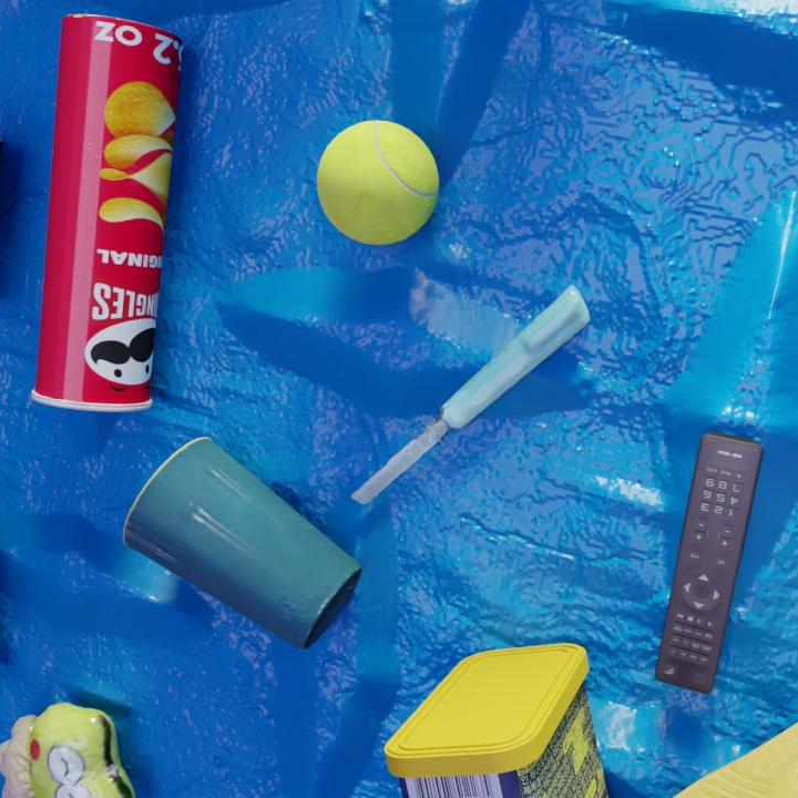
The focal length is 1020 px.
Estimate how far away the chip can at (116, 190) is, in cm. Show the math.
Edge pixels: (123, 19), (91, 410)
Actual size across the view ≈ 23.3 cm
Apparent size = √((123 − 91)² + (410 − 19)²) = 392 px
Distance = focal length × actual size / apparent size = 1020 × 23.3 / 392 = 60.6 cm
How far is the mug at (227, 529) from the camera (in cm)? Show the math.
Edge pixels: (151, 476), (331, 623)
Actual size across the view ≈ 13.5 cm
Apparent size = √((331 − 151)² + (623 − 476)²) = 232 px
Distance = focal length × actual size / apparent size = 1020 × 13.5 / 232 = 59.4 cm
